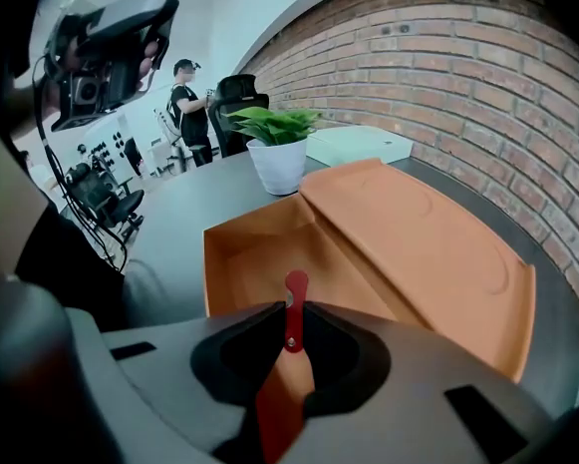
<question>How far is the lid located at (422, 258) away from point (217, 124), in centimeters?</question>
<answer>116.5 centimeters.</answer>
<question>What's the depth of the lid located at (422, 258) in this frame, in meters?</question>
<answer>0.089 meters.</answer>
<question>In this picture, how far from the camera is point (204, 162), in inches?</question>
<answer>42.2 inches.</answer>
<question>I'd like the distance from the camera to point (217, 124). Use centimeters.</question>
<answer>80.2 centimeters.</answer>
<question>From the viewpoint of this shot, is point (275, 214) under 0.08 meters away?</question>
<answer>No.</answer>
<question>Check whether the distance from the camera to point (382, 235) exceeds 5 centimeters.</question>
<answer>Yes.</answer>
